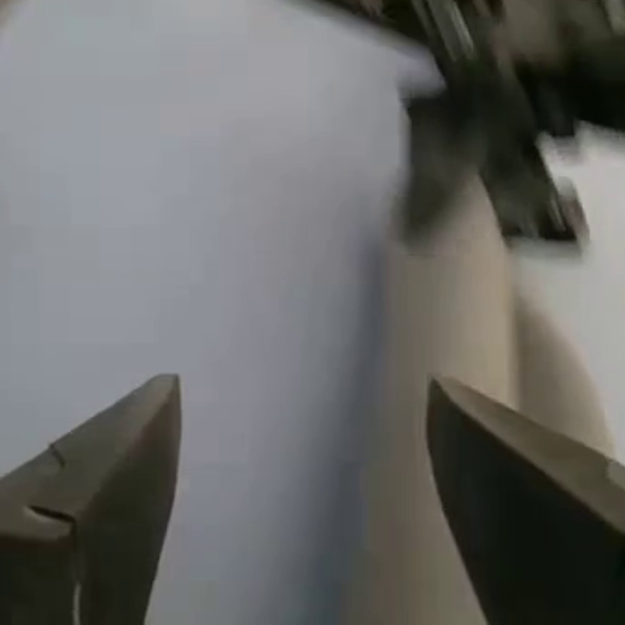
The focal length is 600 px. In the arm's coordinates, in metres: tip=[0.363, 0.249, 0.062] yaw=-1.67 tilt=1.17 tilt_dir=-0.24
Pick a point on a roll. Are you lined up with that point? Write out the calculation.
Roll: at (453, 345)
Going straight down, the gripper lands at: (201, 552)
Error right in the picture ≈ 0.099 m
Error up in the picture ≈ 0.095 m
Picture right, in the arm's axes = (cos(yaw), sin(yaw)) = (cos(-1.67), sin(-1.67)) = (-0.099, -0.995)
Picture up, in the arm's axes = (-sin(yaw), cos(yaw)) = (0.995, -0.099)
Move = error right * picture right + error up * picture up = 0.099 * (-0.099, -0.995) + 0.095 * (0.995, -0.099) = (0.085, -0.108) m
Target = tip + move = (0.363, 0.249) + (0.085, -0.108) = (0.448, 0.141) m
Distance to move = sqrt(0.085^2 + (-0.108)^2) = 0.137 m
Lined up (within 0.02 m)? 0.137 >= 0.02, so no
